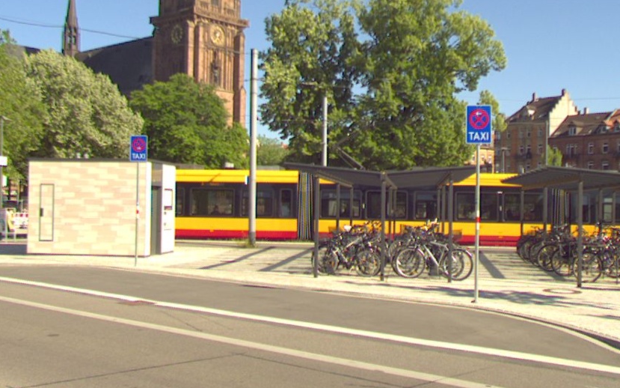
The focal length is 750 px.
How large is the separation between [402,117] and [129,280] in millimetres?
49037

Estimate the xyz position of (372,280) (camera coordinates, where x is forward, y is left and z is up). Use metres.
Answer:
(17.00, -1.44, -1.92)

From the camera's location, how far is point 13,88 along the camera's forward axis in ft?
213

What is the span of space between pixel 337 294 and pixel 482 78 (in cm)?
5032

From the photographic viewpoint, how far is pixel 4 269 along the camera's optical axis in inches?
762

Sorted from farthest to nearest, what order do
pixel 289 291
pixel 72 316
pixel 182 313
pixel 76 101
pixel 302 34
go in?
pixel 76 101 → pixel 302 34 → pixel 289 291 → pixel 182 313 → pixel 72 316

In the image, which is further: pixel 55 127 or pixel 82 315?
pixel 55 127

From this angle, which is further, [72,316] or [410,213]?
[410,213]

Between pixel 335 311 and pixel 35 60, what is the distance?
69.1 metres

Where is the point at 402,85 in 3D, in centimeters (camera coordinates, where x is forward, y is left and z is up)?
(5838, -734, 832)

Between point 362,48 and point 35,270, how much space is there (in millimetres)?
50365

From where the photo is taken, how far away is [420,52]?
61.3 metres

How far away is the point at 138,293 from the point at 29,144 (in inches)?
2323

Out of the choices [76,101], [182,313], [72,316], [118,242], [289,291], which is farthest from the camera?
[76,101]

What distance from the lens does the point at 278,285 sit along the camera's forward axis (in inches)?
591

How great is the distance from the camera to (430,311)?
37.1ft

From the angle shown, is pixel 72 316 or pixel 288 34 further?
pixel 288 34

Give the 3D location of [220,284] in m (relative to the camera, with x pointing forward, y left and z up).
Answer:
(15.47, 1.84, -1.80)

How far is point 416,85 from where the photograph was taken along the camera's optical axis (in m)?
59.8

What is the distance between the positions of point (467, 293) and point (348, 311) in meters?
3.91

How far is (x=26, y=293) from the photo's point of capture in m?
13.7

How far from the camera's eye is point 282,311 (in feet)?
37.6

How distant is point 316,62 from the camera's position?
69.1m
